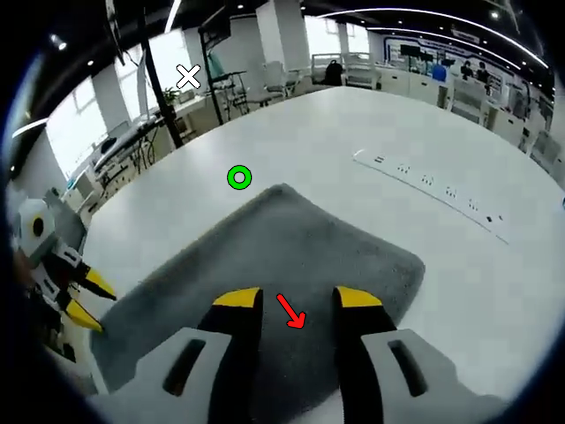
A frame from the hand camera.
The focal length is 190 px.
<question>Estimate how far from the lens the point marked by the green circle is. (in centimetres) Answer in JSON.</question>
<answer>{"estimate_cm": 28.7}</answer>
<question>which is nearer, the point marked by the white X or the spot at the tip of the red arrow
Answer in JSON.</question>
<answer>{"estimate": "spot at the tip of the red arrow"}</answer>
